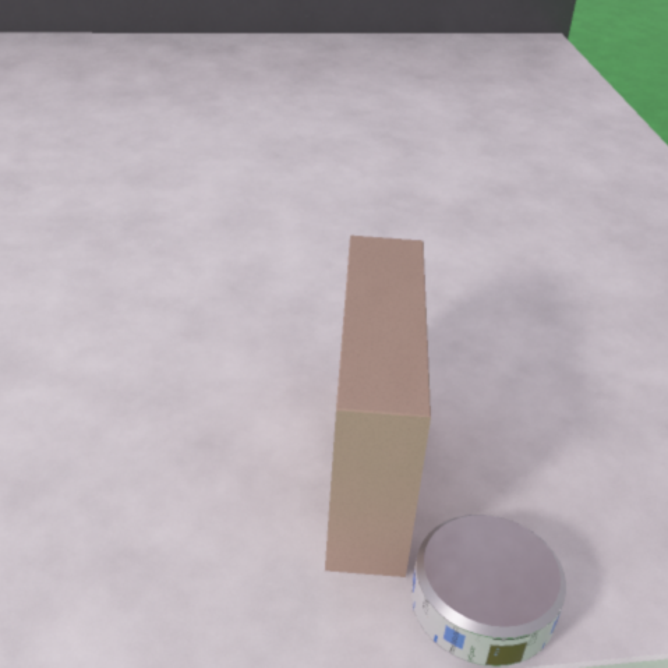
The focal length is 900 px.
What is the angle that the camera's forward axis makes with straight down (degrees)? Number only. 52
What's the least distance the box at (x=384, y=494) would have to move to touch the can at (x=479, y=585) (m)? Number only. 0.005
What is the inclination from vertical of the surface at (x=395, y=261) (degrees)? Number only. 90
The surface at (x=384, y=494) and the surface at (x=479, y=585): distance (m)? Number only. 0.073
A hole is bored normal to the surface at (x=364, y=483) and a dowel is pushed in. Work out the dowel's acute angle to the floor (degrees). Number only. 0
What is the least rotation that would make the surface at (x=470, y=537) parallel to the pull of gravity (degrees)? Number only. 90
